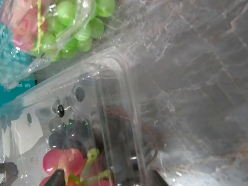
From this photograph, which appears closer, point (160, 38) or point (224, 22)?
point (224, 22)

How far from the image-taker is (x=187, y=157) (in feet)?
0.40

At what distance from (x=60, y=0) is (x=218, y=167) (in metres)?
0.17

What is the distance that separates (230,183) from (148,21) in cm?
13.0

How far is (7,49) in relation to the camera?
138mm

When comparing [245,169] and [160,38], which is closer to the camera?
[245,169]

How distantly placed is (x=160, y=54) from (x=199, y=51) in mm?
29

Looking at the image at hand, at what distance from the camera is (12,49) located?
0.13 m

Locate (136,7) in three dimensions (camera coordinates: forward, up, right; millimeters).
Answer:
(140, 75, 11)

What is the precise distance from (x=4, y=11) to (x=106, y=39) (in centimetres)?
10.1

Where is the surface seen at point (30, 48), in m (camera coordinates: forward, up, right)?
(0.130, 0.039, -0.088)

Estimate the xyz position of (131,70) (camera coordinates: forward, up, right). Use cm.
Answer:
(14.6, 2.1, 0.6)

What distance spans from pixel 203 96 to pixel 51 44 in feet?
0.43

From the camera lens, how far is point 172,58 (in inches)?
4.97

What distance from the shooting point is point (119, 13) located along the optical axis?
5.91 inches

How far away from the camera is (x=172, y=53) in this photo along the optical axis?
0.413ft

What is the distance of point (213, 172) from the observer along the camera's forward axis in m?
0.11

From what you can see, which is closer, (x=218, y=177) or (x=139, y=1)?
(x=218, y=177)

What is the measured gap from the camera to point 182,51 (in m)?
0.12

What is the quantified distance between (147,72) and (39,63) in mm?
104

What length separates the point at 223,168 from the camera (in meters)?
0.11
